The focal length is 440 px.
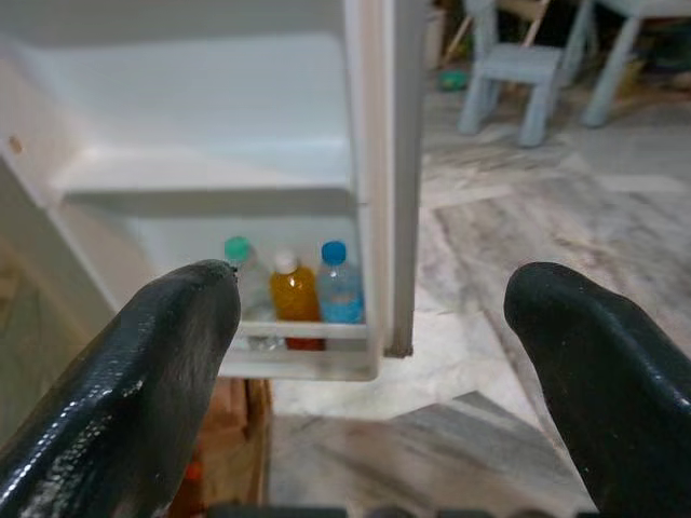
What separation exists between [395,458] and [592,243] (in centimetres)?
85.5

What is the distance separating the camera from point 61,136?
1.600 ft

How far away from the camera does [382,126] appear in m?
0.432

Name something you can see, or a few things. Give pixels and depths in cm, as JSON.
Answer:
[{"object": "green cap", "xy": [238, 248], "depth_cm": 56.5}, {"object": "blue cap", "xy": [334, 253], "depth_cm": 52.1}, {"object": "white cap", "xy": [285, 261], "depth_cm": 54.1}]

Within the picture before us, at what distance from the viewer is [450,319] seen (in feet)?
3.567

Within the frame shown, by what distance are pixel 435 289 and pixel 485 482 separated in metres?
0.479

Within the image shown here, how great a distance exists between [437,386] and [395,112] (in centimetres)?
69.0

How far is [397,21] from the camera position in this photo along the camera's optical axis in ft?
1.269

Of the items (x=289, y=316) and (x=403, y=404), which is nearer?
(x=289, y=316)

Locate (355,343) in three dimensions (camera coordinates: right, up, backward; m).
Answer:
(0.007, -0.116, -0.609)

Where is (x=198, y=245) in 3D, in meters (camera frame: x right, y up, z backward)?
(-0.210, 0.020, -0.605)

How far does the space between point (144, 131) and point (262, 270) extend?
0.226 meters

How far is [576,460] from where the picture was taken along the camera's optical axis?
3.21 inches

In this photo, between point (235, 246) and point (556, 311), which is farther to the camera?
point (235, 246)

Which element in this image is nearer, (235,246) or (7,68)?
(7,68)

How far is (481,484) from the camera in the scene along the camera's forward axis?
83.4cm

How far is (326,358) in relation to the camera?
631 millimetres

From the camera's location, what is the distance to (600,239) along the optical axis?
1283mm
